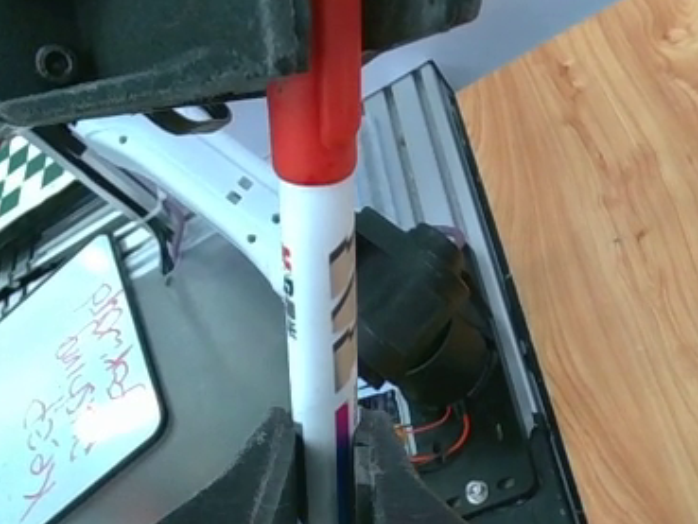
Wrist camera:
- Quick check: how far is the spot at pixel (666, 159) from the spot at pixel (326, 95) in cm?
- 49.4 cm
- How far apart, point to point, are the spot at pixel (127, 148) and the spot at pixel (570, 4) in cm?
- 39.9 cm
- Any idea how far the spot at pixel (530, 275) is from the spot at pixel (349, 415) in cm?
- 43.7 cm
